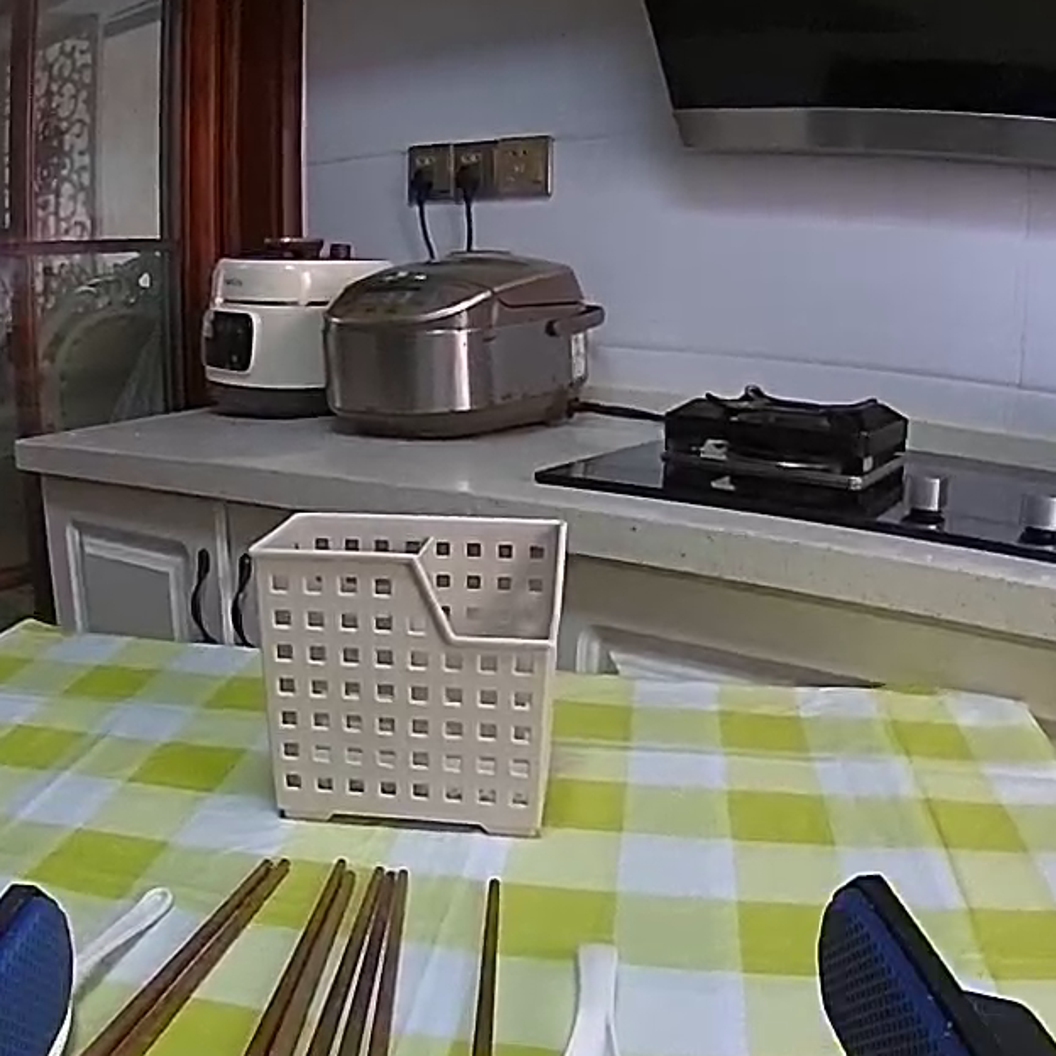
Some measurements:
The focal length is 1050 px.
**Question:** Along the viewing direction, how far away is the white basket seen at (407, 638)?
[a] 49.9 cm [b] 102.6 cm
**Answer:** [a]

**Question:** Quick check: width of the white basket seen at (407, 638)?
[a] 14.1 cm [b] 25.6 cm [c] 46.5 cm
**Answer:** [a]

